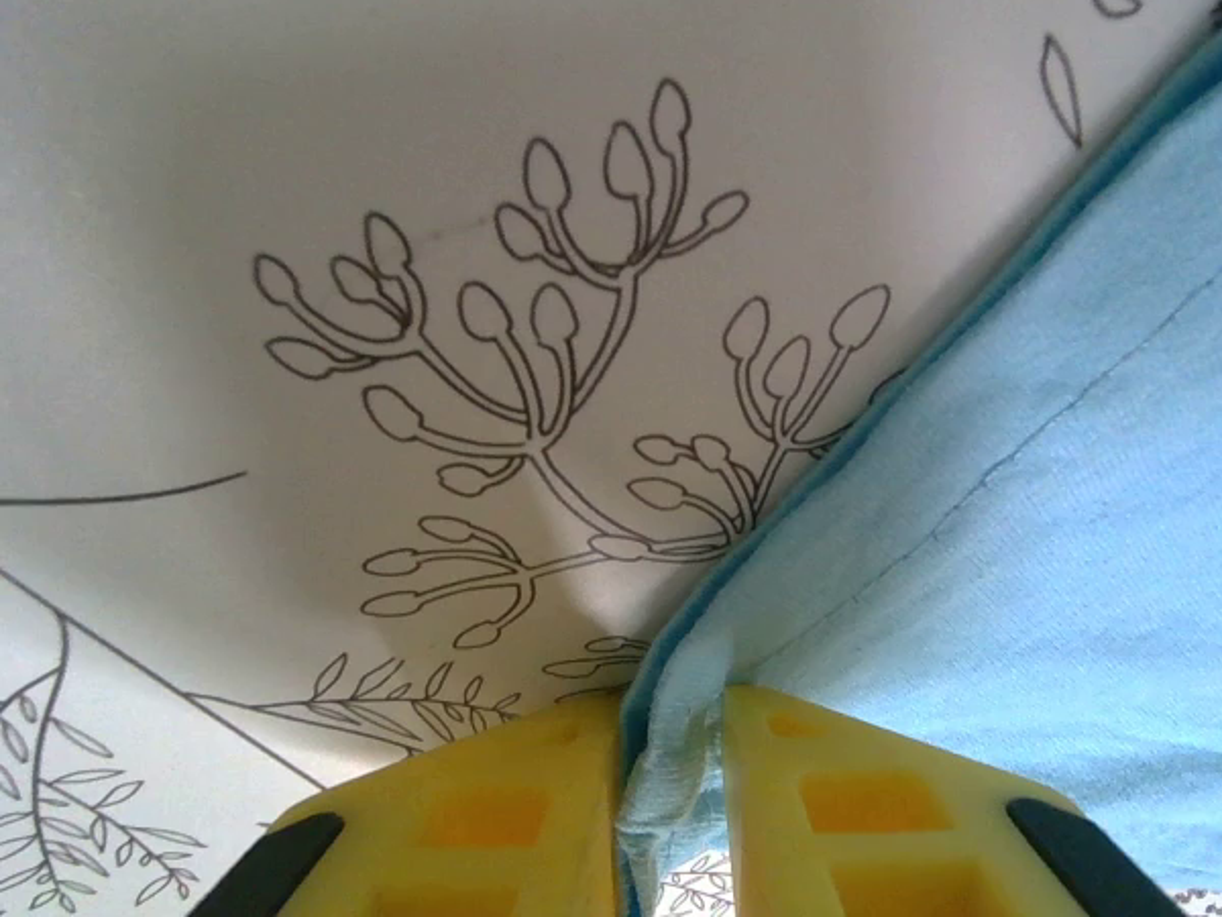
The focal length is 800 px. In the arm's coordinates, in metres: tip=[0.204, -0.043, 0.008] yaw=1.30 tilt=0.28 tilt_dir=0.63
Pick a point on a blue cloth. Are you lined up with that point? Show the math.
Blue cloth: at (1039, 571)
Spot straight below the gripper: (673, 719)
Offset right in the image ≈ 0.041 m
Offset up in the image ≈ 0.017 m
Image right, in the arm's axes = (cos(yaw), sin(yaw)) = (cos(1.30), sin(1.30)) = (0.267, 0.964)
Image up, in the arm's axes = (-sin(yaw), cos(yaw)) = (-0.964, 0.267)
Move = offset right × image right + offset up × image up = 0.041 × (0.267, 0.964) + 0.017 × (-0.964, 0.267) = (-0.005, 0.044) m
Target = tip + move = (0.204, -0.043) + (-0.005, 0.044) = (0.199, 0.001) m
Distance to move = √((-0.005)² + 0.044²) = 0.044 m
Lined up (within 0.02 m)? 0.044 ≥ 0.02, so no
